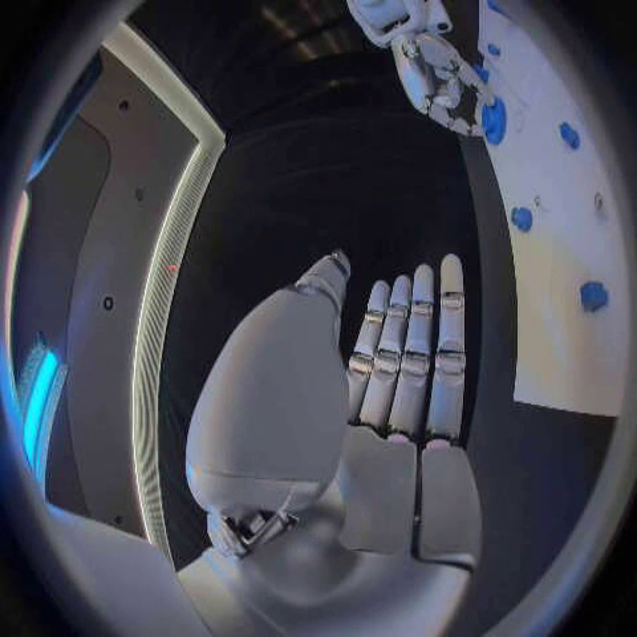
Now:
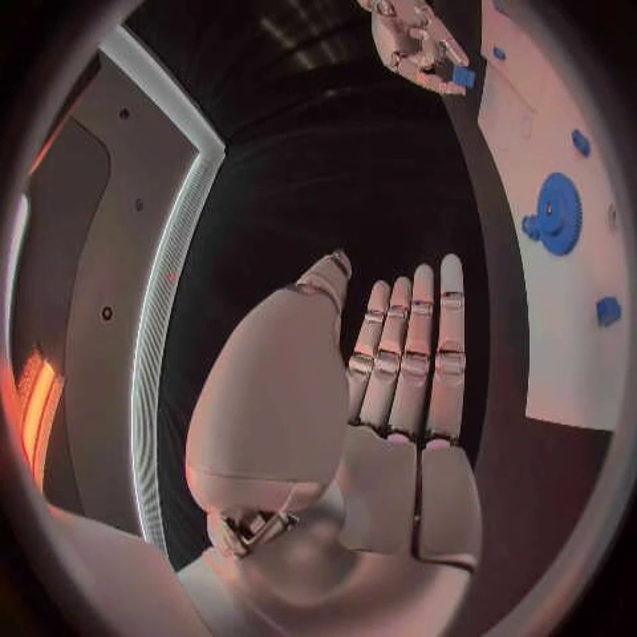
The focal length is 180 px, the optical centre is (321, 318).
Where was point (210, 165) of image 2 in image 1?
[210, 154]
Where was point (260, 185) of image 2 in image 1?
[261, 175]
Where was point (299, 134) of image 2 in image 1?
[300, 125]
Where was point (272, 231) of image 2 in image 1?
[272, 221]
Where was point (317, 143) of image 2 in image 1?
[318, 134]
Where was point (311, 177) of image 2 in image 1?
[311, 168]
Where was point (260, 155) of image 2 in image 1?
[261, 145]
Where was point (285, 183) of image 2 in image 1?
[286, 174]
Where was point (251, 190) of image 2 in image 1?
[251, 180]
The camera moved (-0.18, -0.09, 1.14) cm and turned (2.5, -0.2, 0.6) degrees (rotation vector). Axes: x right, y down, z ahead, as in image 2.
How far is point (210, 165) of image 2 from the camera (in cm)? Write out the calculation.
In image 1: (210, 154)
Lens distortion: too large to triangulate
Depth by eye ≈ 114.6 cm
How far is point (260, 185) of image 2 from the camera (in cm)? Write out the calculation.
In image 1: (261, 175)
Lens distortion: too large to triangulate
Depth by eye ≈ 89.8 cm
